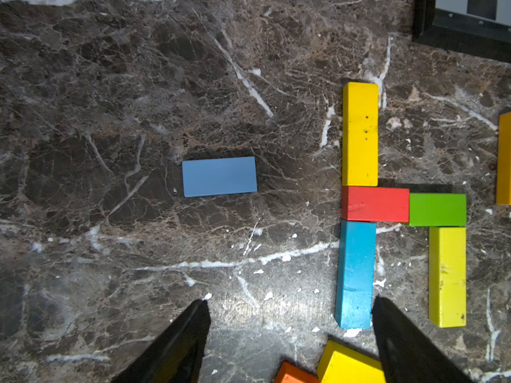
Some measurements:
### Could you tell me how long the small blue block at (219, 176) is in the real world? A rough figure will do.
About 6 cm.

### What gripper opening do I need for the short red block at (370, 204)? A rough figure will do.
About 3 cm.

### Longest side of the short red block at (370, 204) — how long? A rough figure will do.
About 6 cm.

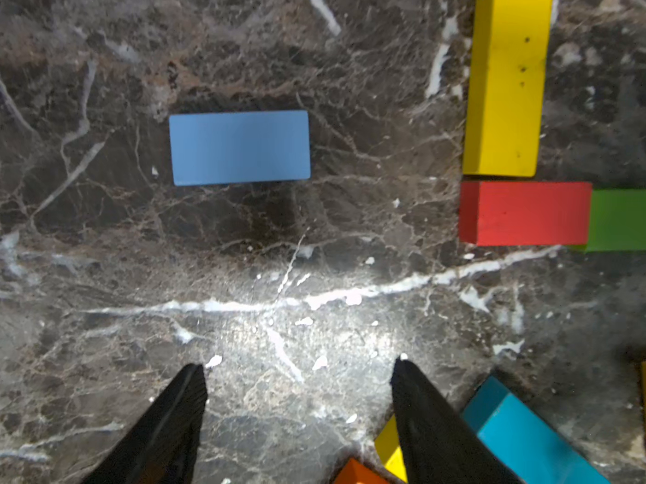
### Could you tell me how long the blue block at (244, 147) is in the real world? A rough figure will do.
About 6 cm.

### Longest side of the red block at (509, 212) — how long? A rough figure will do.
About 6 cm.

